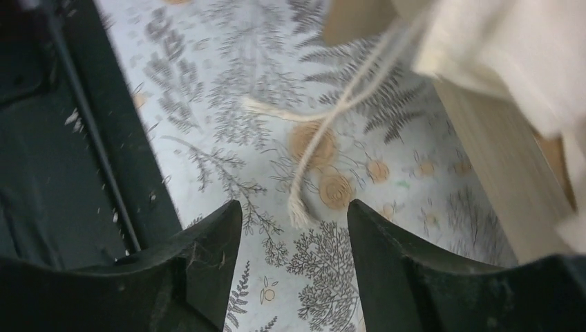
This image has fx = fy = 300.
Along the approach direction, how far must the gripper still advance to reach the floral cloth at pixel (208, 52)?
14.6 centimetres in the pointing direction.
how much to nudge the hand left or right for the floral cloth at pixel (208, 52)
Approximately 7.1 centimetres left.
